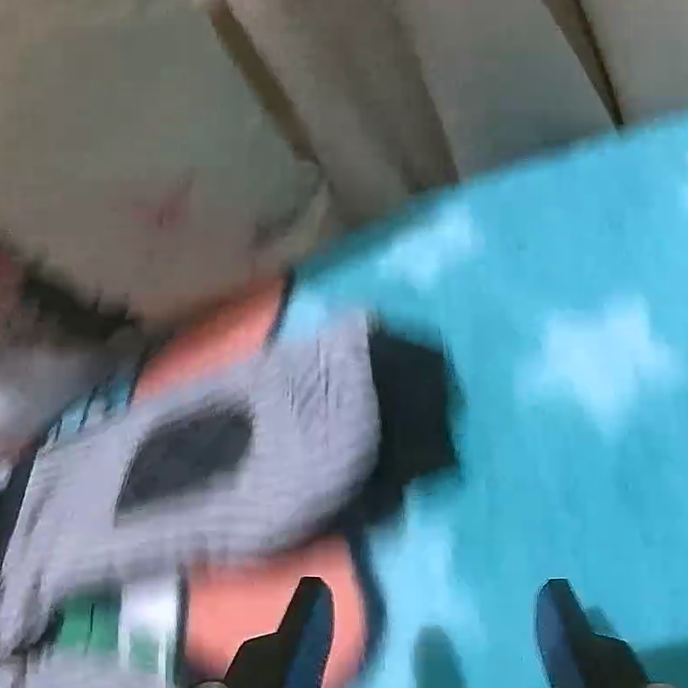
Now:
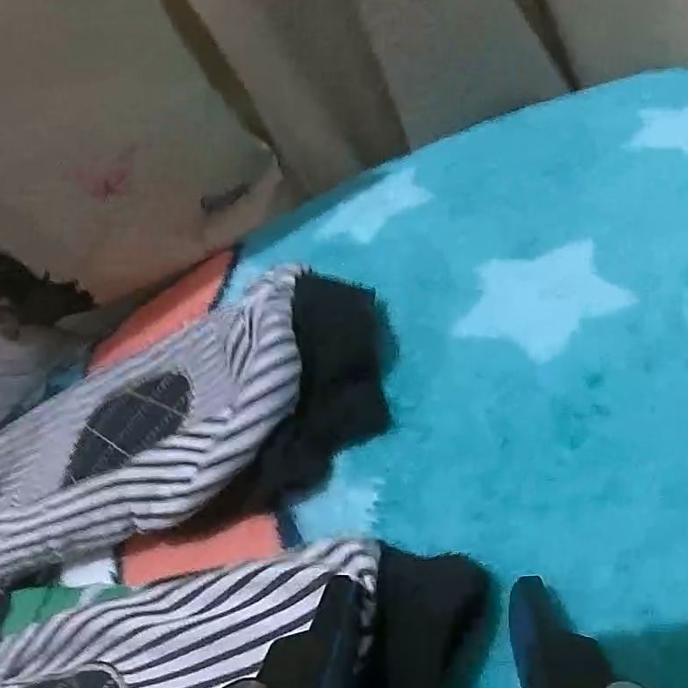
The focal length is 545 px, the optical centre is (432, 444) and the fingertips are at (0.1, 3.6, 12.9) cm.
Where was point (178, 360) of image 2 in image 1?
[242, 395]
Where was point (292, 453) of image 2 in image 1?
[366, 499]
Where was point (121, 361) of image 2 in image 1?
[176, 386]
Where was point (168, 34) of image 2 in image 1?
[220, 57]
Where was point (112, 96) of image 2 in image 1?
[164, 127]
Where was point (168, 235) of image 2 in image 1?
[219, 261]
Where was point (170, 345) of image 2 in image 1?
[232, 378]
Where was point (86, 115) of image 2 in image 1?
[139, 146]
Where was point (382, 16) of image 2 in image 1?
[434, 45]
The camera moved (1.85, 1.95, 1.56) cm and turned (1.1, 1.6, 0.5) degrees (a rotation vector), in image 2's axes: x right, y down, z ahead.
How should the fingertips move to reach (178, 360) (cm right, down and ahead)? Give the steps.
In image 1: (242, 395)
Lens distortion: too large to triangulate
Estimated depth: about 24.3 cm
Right of the camera: about -12.4 cm
Down from the camera: about -4.1 cm
Offset = (right, down, depth) - fingertips = (-12.4, -4.1, 24.3) - (0.1, 3.6, 12.9) = (-12.5, -7.7, 11.4) cm
Between the fingers? no
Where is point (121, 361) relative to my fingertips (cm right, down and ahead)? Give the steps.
In image 1: (176, 386)
Lens distortion: too large to triangulate
Estimated depth: about 27.3 cm
Right of the camera: about -17.9 cm
Down from the camera: about -4.8 cm
Offset = (right, down, depth) - fingertips = (-17.9, -4.8, 27.3) - (0.1, 3.6, 12.9) = (-18.0, -8.4, 14.4) cm
Between the fingers? no
